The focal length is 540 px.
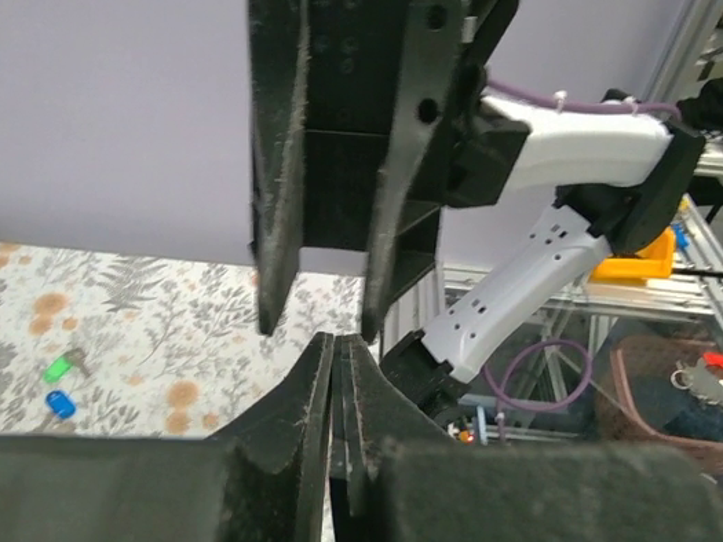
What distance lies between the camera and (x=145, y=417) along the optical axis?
632 mm

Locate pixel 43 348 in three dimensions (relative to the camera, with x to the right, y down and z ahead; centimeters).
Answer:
(-42.5, 10.4, 69.4)

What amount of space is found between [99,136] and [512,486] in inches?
33.46

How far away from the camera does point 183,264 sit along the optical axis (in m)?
0.834

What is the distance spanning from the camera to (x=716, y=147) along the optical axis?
122.9cm

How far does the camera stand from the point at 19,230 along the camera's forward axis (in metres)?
0.882

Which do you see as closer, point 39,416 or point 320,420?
point 320,420

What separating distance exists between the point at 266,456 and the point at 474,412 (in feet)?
2.152

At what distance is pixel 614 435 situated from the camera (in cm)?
72.6

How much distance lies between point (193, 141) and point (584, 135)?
548 millimetres

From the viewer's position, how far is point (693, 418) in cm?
69.7

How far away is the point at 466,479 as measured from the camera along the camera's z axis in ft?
0.105

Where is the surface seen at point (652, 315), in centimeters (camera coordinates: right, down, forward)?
(45.5, 7.0, 84.9)

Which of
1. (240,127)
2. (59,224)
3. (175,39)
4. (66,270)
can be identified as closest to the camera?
(175,39)

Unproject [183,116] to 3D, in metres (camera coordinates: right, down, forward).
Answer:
(-0.245, -0.214, 0.731)

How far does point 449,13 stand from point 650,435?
66.2 centimetres

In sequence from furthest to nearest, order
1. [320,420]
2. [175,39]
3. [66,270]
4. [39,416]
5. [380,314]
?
[66,270]
[175,39]
[39,416]
[380,314]
[320,420]

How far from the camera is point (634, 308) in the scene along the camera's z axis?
33.28 inches

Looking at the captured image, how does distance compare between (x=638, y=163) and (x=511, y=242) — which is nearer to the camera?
(x=638, y=163)

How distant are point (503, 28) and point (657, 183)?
236 mm

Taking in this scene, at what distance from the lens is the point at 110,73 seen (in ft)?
2.284

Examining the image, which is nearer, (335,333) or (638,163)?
(638,163)

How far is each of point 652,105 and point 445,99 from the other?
0.365 meters
